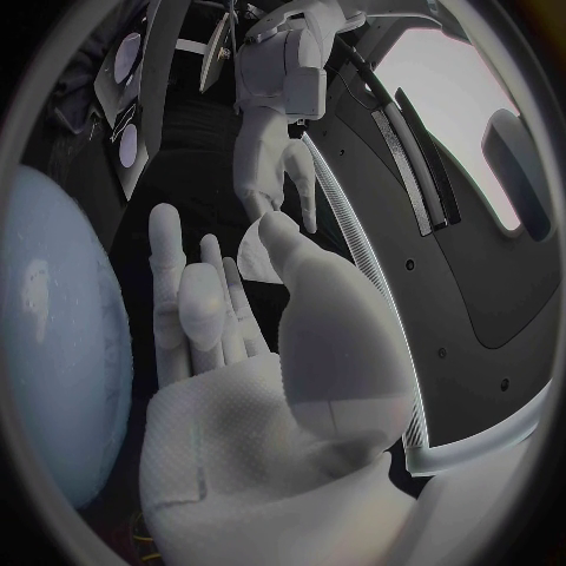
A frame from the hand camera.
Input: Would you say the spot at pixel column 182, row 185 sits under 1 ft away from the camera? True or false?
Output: false
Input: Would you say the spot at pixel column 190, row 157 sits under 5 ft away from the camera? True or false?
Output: true
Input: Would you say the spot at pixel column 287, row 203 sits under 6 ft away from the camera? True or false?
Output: true
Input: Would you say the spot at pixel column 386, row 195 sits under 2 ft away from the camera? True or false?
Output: false
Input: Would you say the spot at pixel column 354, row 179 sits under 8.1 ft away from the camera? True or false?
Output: true
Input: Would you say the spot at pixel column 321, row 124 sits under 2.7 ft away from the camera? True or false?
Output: false
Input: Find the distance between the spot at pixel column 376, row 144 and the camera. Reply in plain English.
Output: I'd say 4.1 ft.
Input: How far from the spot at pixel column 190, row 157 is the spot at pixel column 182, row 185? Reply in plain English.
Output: Best guess: 0.9 ft.
